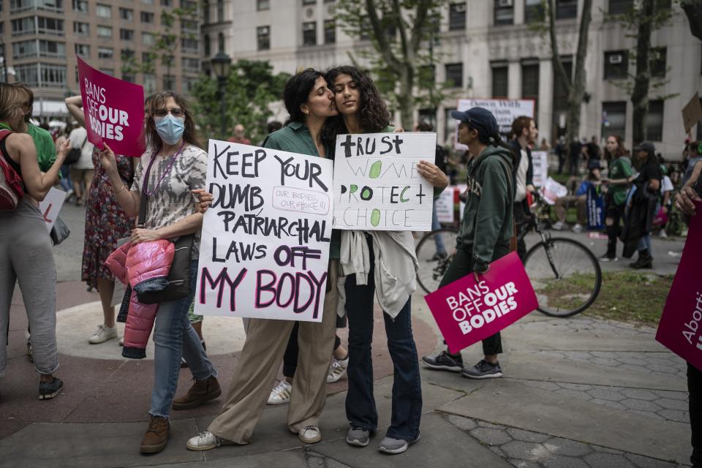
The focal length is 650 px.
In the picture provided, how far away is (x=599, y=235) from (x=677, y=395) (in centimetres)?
838

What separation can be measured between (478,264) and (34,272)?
9.46 feet

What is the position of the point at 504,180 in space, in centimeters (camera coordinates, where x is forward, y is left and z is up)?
(445, -105, 37)

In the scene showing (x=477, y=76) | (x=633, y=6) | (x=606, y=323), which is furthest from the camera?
(x=477, y=76)

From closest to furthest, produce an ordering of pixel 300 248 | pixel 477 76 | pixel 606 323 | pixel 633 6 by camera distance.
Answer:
1. pixel 300 248
2. pixel 606 323
3. pixel 633 6
4. pixel 477 76

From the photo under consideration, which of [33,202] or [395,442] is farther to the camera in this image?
[33,202]

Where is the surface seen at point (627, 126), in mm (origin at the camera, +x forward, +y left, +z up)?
(36562, -15503, 6042)

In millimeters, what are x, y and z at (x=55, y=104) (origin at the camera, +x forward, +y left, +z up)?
(43281, 19613, 8558)

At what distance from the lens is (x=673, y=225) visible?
12.6 meters

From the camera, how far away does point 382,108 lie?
11.7 ft

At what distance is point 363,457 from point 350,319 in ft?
2.38

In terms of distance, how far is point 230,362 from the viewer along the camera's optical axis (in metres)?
4.95

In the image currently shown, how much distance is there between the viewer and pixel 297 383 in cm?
371

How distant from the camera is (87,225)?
16.9 ft

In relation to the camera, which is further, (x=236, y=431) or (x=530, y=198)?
(x=530, y=198)

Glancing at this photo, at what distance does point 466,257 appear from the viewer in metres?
4.73

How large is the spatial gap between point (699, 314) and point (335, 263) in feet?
5.93

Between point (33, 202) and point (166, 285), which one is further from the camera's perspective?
point (33, 202)

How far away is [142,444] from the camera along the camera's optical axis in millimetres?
3418

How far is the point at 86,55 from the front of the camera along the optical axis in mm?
17328

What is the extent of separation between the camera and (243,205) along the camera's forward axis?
11.2ft

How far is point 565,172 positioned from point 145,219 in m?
28.6

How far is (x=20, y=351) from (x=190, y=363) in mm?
1953
